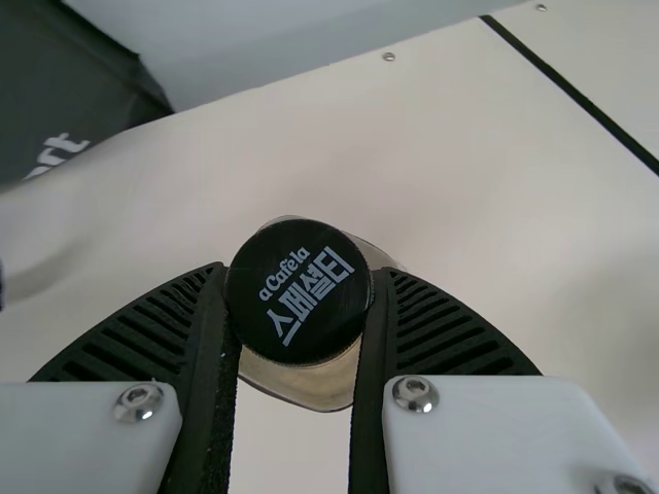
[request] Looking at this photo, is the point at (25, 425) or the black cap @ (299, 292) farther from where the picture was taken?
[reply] The black cap @ (299, 292)
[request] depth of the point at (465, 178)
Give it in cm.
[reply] 40.3 centimetres
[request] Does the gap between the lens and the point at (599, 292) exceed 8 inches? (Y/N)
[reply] Y
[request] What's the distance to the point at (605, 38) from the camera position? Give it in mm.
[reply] 533 millimetres
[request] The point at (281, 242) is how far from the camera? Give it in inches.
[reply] 4.2 inches
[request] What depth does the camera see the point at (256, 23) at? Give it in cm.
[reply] 58.0 centimetres
